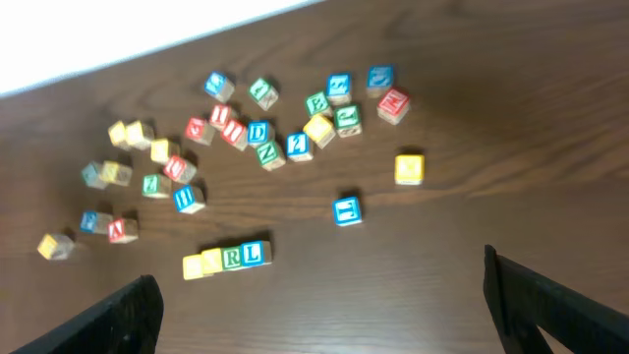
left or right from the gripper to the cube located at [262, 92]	left
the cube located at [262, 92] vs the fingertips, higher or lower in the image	higher
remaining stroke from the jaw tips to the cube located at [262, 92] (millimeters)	407
